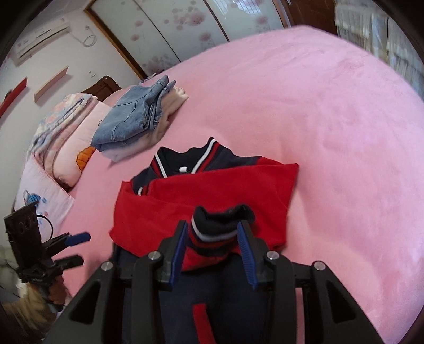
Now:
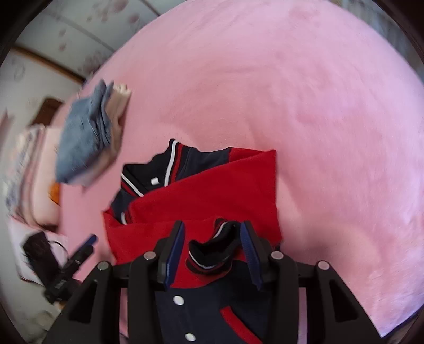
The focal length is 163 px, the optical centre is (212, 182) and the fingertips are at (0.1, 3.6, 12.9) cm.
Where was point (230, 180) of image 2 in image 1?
[252, 179]
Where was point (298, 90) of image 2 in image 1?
[329, 123]
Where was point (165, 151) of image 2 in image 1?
[202, 147]
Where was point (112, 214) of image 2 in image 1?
[131, 184]
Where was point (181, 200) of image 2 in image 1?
[201, 188]
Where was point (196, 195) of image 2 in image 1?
[217, 186]
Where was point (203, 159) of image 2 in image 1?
[234, 159]
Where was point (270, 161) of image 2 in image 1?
[292, 173]
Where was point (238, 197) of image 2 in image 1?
[255, 195]
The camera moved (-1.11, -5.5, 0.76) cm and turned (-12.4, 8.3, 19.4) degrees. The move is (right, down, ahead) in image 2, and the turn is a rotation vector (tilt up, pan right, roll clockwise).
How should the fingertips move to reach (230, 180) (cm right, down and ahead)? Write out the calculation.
Match in image 1: (252, 179)
Lens distortion: small
With the camera's turn undone = (252, 179) rotated by (12.4, -8.3, -19.4) degrees = (220, 135)
Shift in y = 135 - 180 = -45 px
Pixels from centre = 135 - 182 = -47 px
Depth = (focal length × move down - pixels from centre × move ahead) / shift = (163 × (-5.5) - (-47) × 0.76) / (-45) = (-896.5 - (-35.72)) / (-45) = -860.78 / (-45) = 19.1 cm
Right of the camera = (x - centre x) × depth / focal length = (230 - 212) × 19.1 / 163 = 2.1 cm
Down from the camera = (y - centre y) × depth / focal length = (180 - 182) × 19.1 / 163 = -0.2 cm
From the fingertips = (right, down, depth) - fingertips = (2.1, -0.2, 19.1) - (0.1, 3.6, 12.9) = (2.0, -3.8, 6.2) cm
Between the fingers? no
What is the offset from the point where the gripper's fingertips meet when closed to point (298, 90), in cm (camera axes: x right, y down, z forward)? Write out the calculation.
Match in image 1: (329, 123)
Lens distortion: too large to triangulate
Depth by eye ≈ 17.4 cm
Right of the camera ≈ 11.8 cm
Down from the camera ≈ -12.6 cm
From the fingertips = (right, down, depth) - fingertips = (11.8, -12.6, 17.4) - (0.1, 3.6, 12.9) = (11.7, -16.2, 4.5) cm
Between the fingers? no
